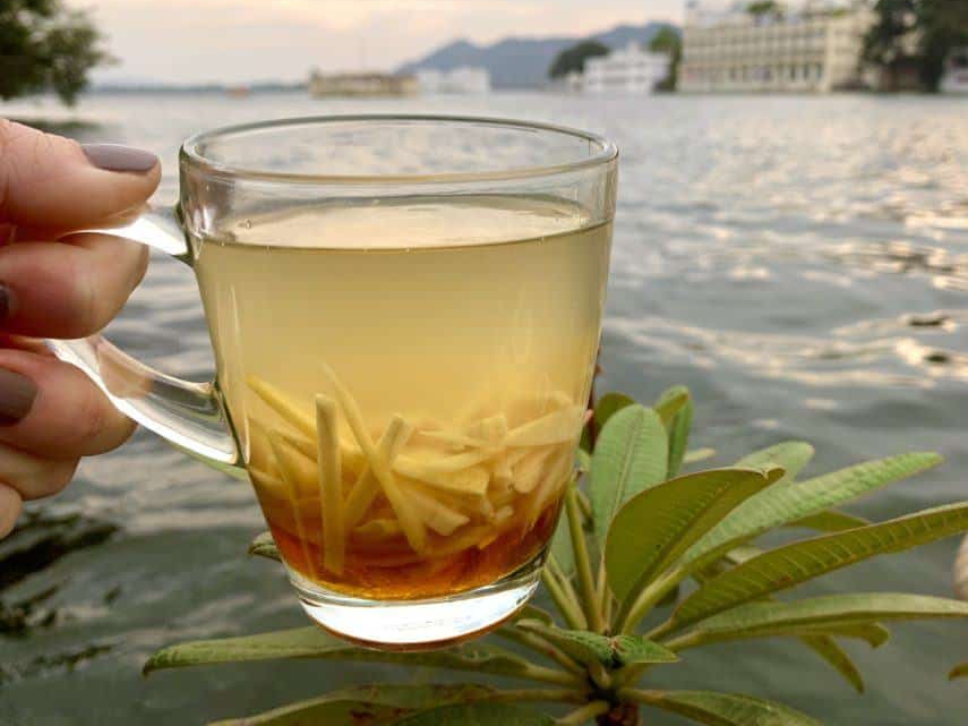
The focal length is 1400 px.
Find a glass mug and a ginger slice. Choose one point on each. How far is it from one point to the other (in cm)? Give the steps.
Glass mug: pixel (390, 351), depth ≈ 25.8 cm
Ginger slice: pixel (382, 464), depth ≈ 26.1 cm
Difference across the image ≈ 2.1 cm
Depth difference = 26.1 − 25.8 = 0.3 cm
Straight-line distance = √(difference across the image² + depth difference²) = √(2.1² + 0.3²) = 2.1 cm
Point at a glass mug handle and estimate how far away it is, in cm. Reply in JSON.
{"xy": [147, 384], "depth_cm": 28.5}
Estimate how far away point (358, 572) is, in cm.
26.9
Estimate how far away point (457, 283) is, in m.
0.255
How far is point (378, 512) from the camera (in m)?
0.265
